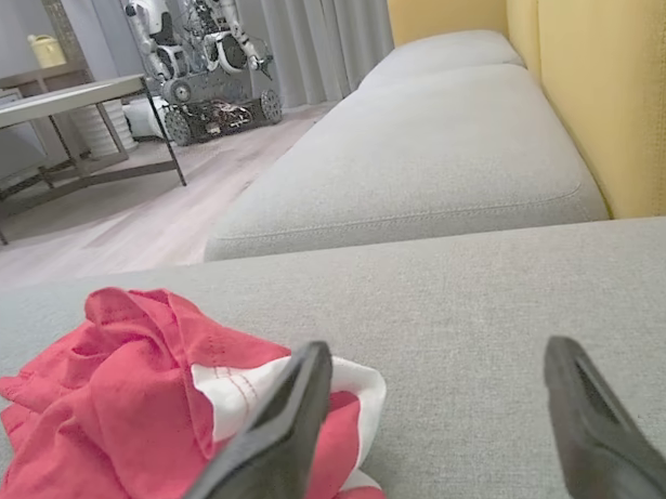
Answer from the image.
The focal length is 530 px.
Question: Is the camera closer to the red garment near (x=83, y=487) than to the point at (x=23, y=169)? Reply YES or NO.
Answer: YES

